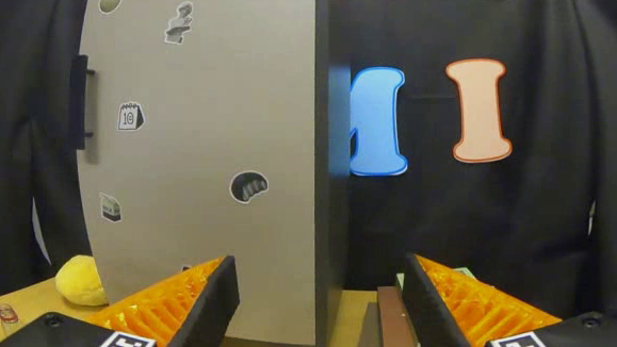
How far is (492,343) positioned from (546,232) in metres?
0.85

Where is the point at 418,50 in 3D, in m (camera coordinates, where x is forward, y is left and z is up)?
(0.776, -0.283, 0.350)

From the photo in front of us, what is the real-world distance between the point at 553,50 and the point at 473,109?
0.29m

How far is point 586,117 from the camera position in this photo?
60.7 centimetres

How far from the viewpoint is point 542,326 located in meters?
0.08

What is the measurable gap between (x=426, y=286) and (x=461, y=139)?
0.75m

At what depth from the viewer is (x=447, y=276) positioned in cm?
12.7

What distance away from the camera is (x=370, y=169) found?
2.712 feet

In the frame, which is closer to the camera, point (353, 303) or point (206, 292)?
point (206, 292)

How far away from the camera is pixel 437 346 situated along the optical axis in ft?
0.33

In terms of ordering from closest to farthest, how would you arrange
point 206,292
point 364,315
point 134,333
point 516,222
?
1. point 134,333
2. point 206,292
3. point 364,315
4. point 516,222

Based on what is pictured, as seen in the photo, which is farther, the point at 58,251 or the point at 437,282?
the point at 58,251

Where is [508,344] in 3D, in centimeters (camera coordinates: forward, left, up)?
(7.2, -5.4, -5.8)

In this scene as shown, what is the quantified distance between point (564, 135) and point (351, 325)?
27.45 inches

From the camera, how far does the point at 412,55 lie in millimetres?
780

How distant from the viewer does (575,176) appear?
643 mm

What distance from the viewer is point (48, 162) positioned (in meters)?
0.95

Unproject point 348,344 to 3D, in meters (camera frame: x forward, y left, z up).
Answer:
(0.535, -0.067, -0.354)

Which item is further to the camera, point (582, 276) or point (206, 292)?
point (582, 276)

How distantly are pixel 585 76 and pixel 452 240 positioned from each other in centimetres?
59.2

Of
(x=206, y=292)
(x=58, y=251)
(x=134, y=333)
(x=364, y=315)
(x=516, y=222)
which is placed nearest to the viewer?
(x=134, y=333)

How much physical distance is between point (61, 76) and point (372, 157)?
105.3 centimetres

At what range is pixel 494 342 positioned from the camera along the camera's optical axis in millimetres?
76
